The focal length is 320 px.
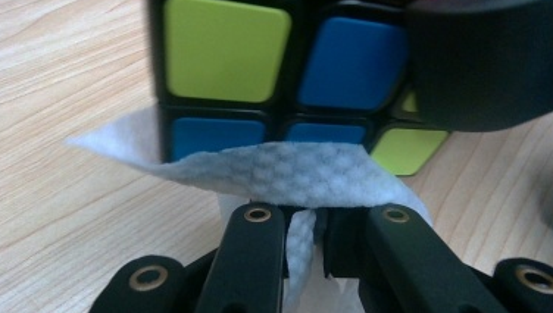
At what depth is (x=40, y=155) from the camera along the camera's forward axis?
13.6cm

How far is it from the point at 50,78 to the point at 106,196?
0.078 m

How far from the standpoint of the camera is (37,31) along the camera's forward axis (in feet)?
0.586

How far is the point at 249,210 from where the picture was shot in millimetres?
73

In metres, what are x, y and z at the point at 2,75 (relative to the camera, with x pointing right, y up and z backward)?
(-0.137, 0.040, -0.157)

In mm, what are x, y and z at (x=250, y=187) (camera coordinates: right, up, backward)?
(-6, -7, -72)

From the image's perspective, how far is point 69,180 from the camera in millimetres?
131

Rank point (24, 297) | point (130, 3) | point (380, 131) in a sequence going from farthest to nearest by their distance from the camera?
point (130, 3) → point (24, 297) → point (380, 131)

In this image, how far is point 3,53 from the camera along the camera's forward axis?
0.166 meters

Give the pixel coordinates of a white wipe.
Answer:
(297, 174)

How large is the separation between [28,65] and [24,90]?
1.8 cm

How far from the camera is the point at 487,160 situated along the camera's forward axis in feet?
0.538

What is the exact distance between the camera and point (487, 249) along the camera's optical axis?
0.136 meters

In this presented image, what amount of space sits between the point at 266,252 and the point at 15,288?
4.00 inches

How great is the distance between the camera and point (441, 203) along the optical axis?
14.6 centimetres

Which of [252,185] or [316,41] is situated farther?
[252,185]

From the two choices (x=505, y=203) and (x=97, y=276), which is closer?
(x=97, y=276)

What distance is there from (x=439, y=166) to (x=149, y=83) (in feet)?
0.506
